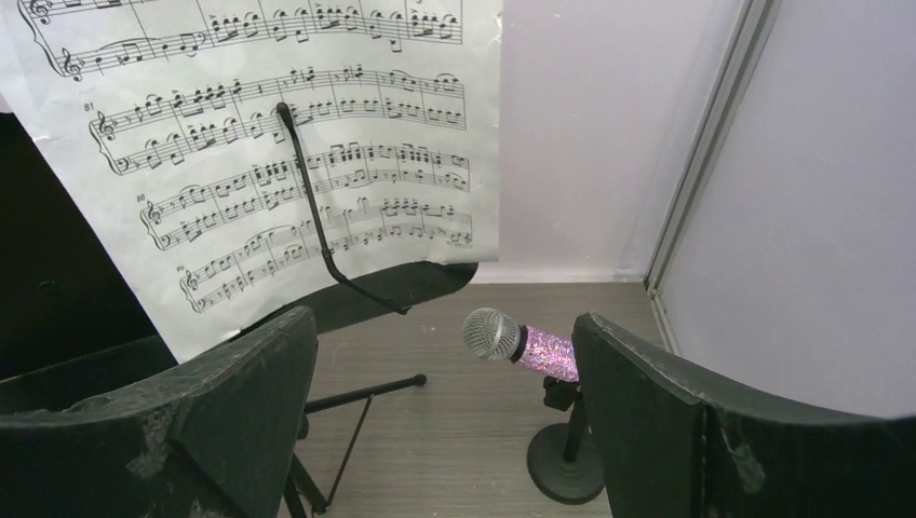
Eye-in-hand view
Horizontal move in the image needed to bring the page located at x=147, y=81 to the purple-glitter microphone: right.
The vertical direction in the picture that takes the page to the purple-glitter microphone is down.
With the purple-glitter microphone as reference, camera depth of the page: closer.
